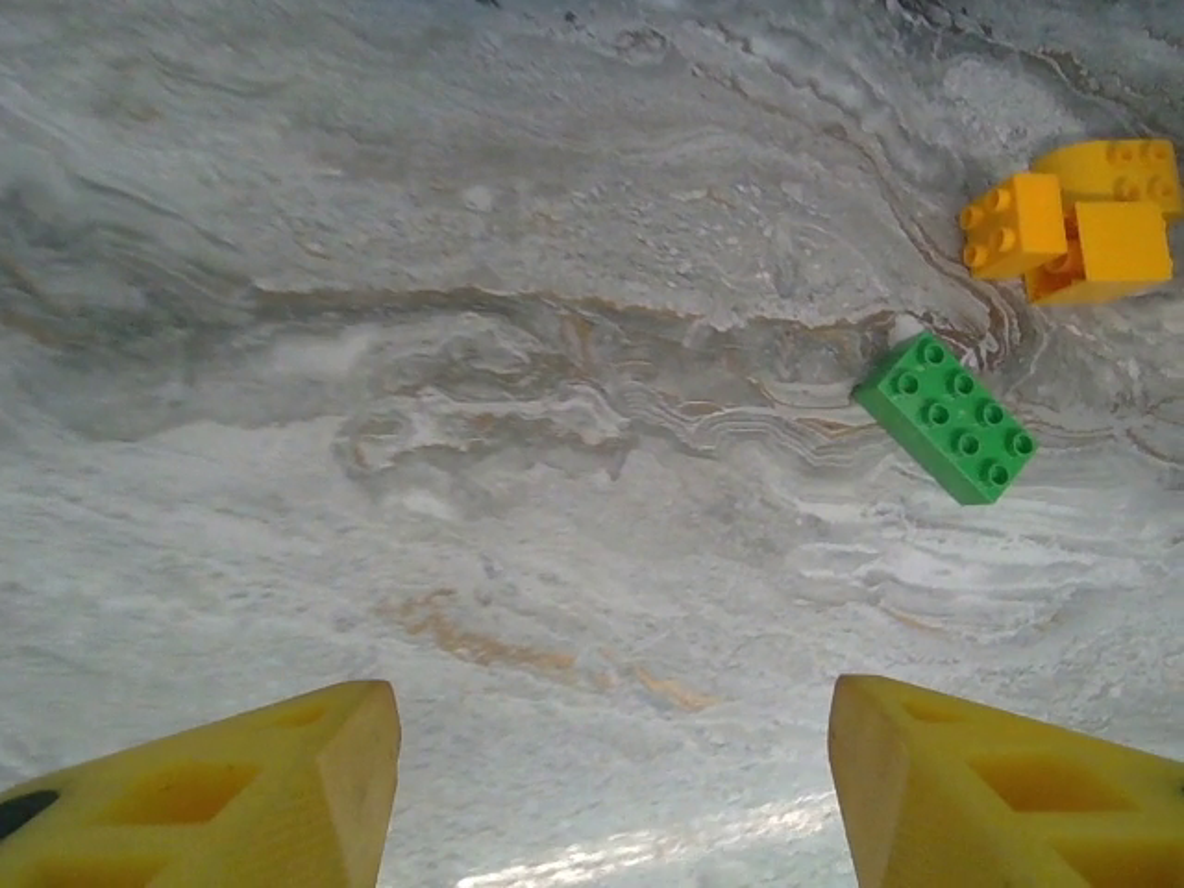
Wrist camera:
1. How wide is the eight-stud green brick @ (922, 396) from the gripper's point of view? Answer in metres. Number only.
0.037
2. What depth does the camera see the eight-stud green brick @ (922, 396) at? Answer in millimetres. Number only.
271
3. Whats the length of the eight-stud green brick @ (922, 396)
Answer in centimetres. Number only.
6.5
